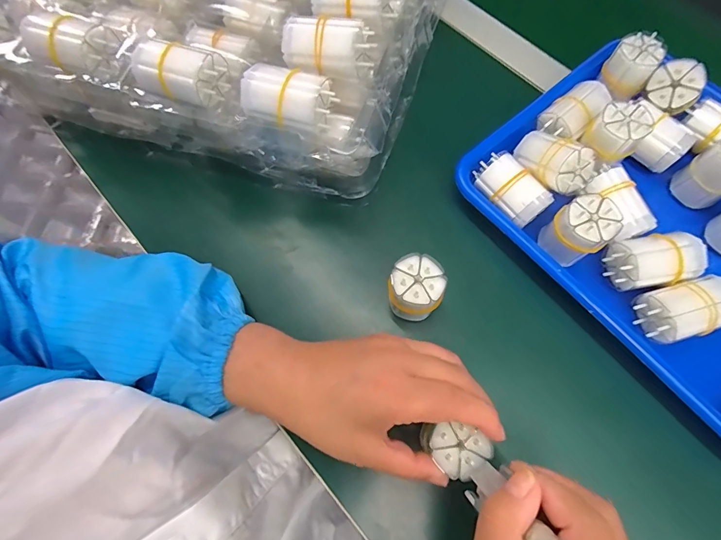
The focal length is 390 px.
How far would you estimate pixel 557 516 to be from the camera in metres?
0.182

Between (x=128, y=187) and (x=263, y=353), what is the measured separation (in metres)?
0.301

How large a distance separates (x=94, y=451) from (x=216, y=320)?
102 mm

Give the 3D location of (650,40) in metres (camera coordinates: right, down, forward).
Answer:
(0.247, -0.196, 0.329)

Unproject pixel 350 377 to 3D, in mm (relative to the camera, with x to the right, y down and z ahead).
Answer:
(-6, 62, 223)

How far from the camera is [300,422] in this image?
0.239 m

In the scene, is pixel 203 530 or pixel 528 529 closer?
pixel 528 529

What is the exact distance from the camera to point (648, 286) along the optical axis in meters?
0.298

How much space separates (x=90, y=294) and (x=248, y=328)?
0.108 meters

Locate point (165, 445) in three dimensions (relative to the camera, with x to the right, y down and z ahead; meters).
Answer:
(-0.112, 0.101, 0.222)

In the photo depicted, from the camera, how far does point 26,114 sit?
15.88 inches

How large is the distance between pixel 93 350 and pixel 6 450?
86 millimetres

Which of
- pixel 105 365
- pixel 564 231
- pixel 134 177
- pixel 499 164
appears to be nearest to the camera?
pixel 105 365

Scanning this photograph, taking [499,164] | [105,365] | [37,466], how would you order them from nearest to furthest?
[37,466] < [105,365] < [499,164]

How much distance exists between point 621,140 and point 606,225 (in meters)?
0.080

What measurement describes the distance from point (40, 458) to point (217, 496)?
9.2cm

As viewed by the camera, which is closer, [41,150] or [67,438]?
[67,438]

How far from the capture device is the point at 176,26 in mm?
349

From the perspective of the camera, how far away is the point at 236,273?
0.442m

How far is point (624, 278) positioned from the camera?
30.0 centimetres

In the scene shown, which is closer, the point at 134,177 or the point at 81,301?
the point at 81,301

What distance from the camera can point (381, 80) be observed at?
296 millimetres

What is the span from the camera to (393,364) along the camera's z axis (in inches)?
8.88
